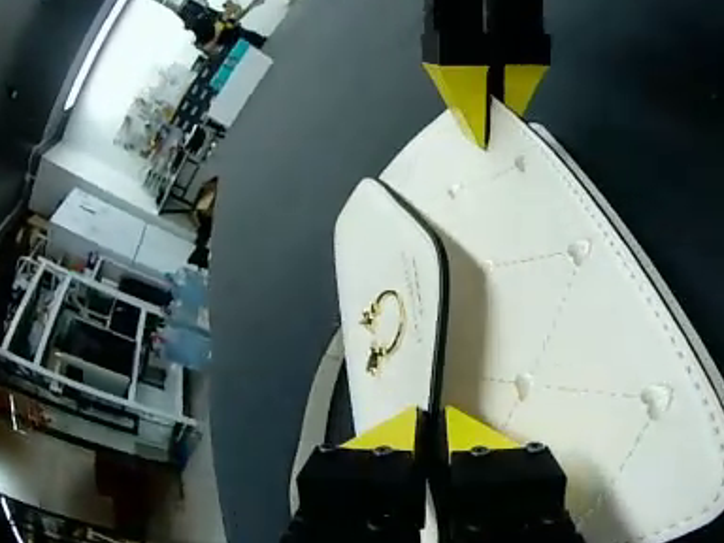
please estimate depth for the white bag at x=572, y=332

The camera is 10.4 centimetres from the white bag at x=572, y=332.

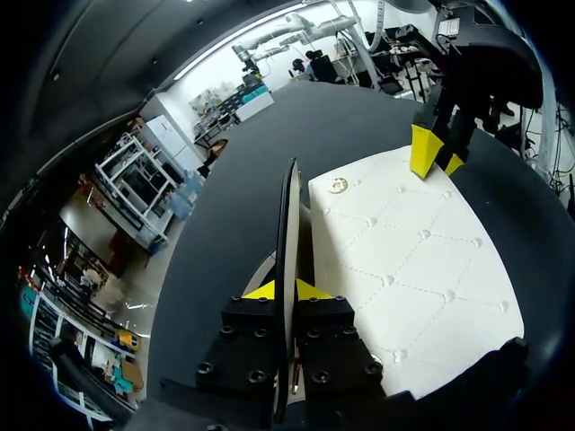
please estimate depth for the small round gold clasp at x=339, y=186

The camera is 17.3 centimetres from the small round gold clasp at x=339, y=186.

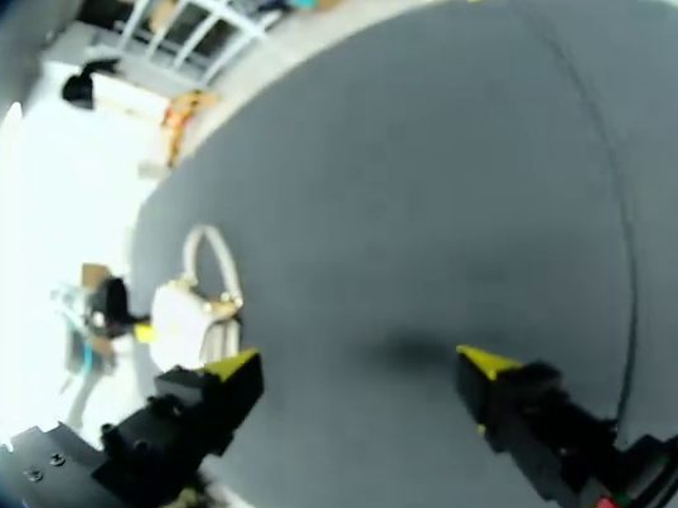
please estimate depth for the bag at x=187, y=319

The camera is 28.7 centimetres from the bag at x=187, y=319.

